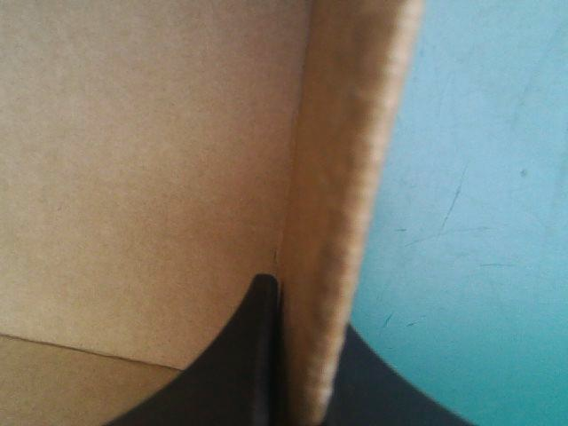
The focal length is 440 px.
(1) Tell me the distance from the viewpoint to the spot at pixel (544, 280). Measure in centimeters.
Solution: roughly 24.6 cm
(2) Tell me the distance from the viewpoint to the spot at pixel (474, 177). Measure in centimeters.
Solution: roughly 24.4 cm
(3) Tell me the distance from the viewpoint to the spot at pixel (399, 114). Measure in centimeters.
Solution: roughly 24.3 cm
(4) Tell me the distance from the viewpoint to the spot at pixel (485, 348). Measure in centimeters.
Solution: roughly 25.1 cm
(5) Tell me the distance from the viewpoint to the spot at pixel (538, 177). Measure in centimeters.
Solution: roughly 24.2 cm
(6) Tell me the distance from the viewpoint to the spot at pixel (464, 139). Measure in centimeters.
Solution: roughly 24.2 cm
